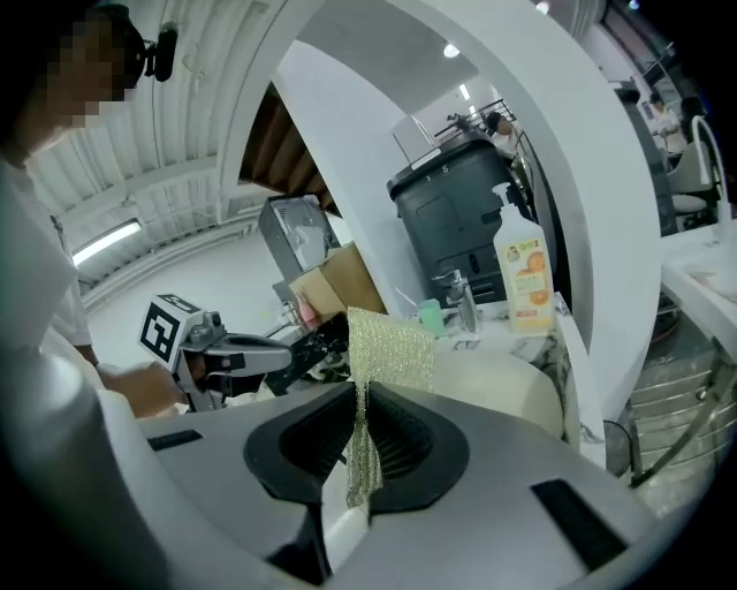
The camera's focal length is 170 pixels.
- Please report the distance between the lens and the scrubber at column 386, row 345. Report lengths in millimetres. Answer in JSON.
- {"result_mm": 122}
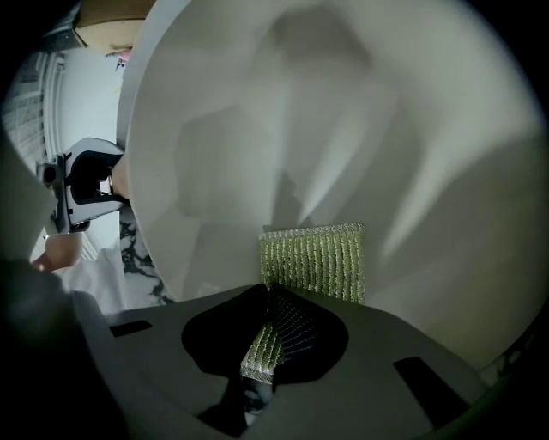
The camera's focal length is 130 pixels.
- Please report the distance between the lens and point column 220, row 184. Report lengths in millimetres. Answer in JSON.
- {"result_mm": 116}
